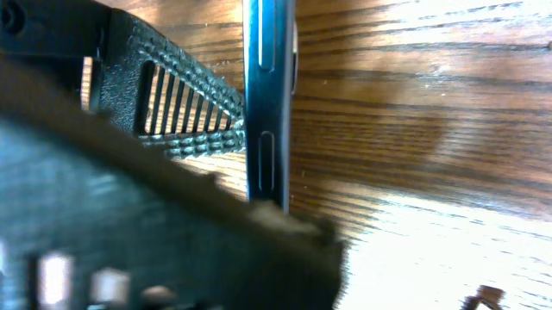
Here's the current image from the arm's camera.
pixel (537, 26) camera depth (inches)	3.0
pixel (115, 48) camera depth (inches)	4.4
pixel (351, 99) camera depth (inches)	4.2
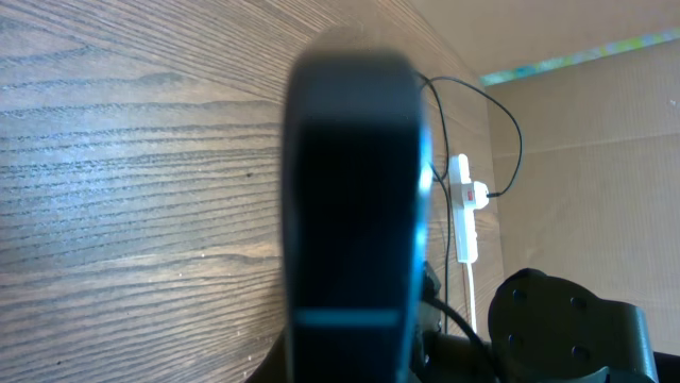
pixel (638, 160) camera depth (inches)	32.0
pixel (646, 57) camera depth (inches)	31.7
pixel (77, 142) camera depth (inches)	7.2
